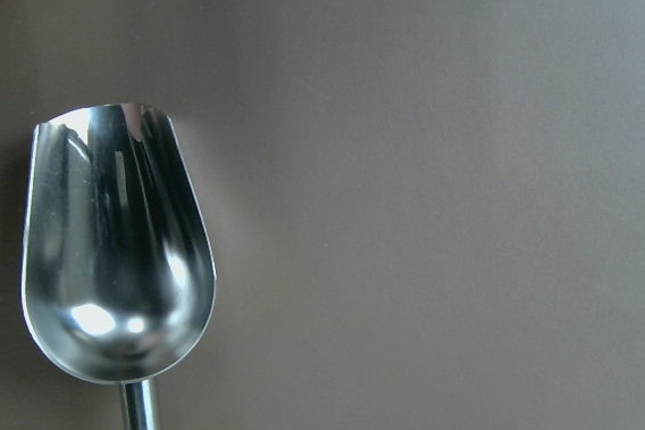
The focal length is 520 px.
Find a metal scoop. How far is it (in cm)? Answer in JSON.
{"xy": [118, 244], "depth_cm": 28.1}
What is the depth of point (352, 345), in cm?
32.2
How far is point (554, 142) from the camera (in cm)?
31.0
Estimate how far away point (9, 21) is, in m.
0.278
